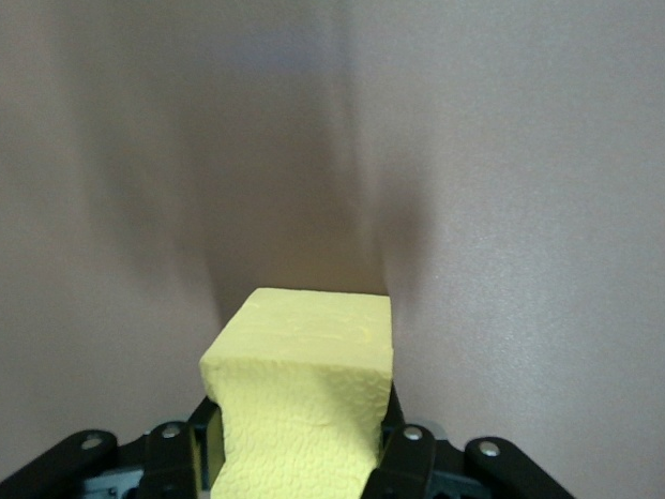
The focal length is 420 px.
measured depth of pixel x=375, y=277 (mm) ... 174
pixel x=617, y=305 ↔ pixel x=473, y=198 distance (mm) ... 72
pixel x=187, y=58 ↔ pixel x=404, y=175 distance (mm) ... 94
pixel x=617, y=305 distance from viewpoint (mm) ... 163
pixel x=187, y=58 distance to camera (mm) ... 158
